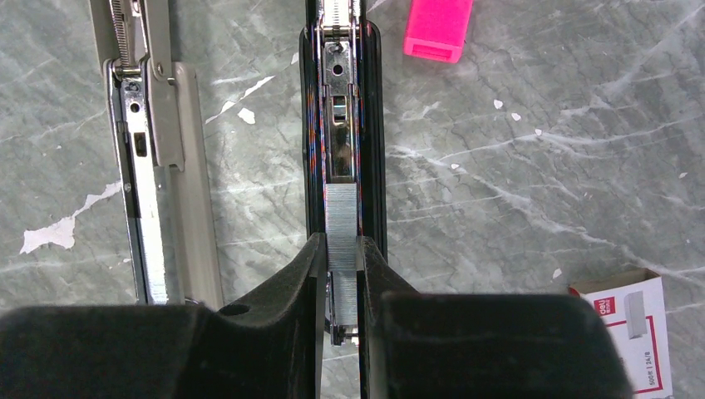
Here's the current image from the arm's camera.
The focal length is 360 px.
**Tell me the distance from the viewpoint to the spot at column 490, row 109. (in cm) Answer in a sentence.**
The spot at column 490, row 109 lies at roughly 17.2 cm from the camera.

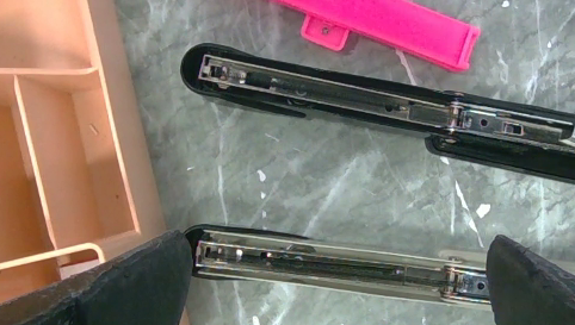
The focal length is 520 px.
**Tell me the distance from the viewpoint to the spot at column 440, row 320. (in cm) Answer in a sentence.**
The spot at column 440, row 320 lies at roughly 28.6 cm from the camera.

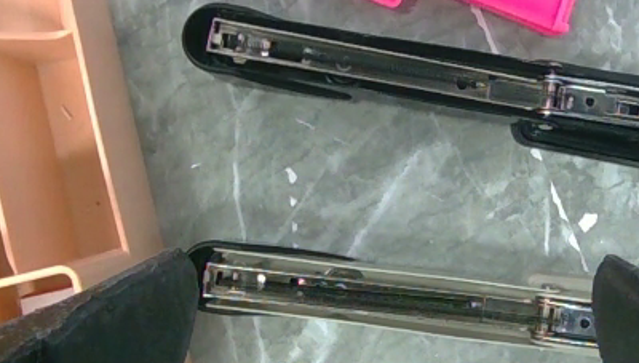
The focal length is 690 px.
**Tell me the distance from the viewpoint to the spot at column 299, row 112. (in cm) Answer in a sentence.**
The spot at column 299, row 112 lies at roughly 29.5 cm from the camera.

